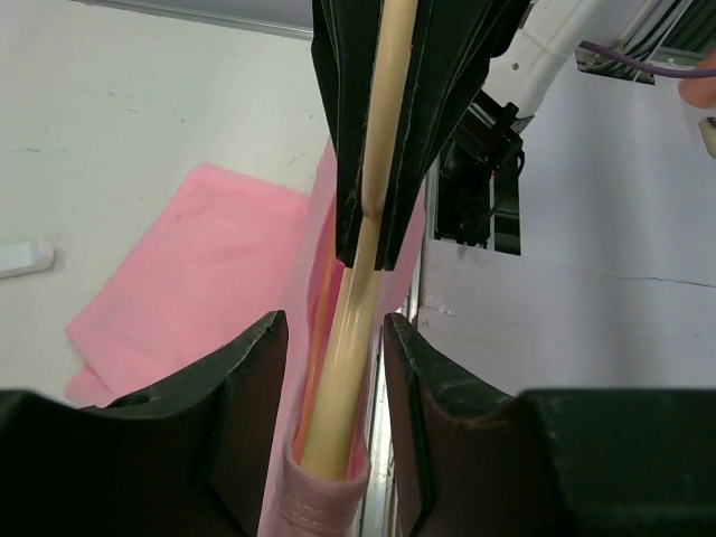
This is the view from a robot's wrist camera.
distance from camera to pixel (201, 204) - 21.5 in.
measured depth of pixel (110, 104) - 23.4 in.
farther one between pixel (508, 348) and pixel (552, 163) - Pixel (552, 163).
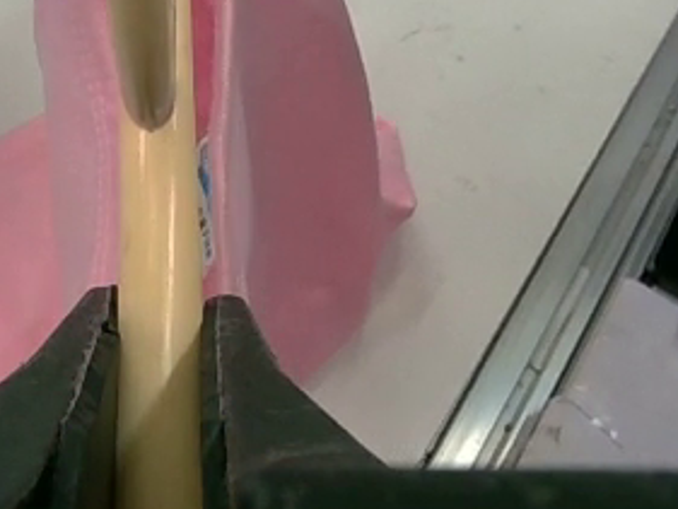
distance from camera to pixel (478, 283) - 22.4 in.
measured depth of pixel (196, 160) - 5.6 in.
farther one between pixel (269, 423) and pixel (8, 295) - Pixel (8, 295).
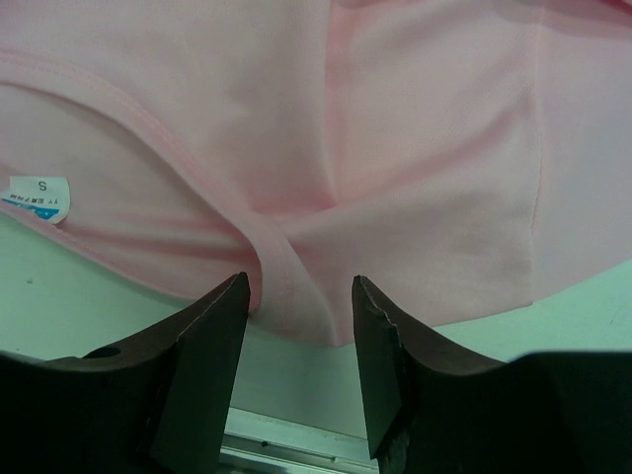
distance from camera to pixel (377, 193) - 6.5 in.
measured depth of pixel (254, 417) - 7.4 in.
farther one between pixel (501, 336) and pixel (246, 23) - Pixel (501, 336).
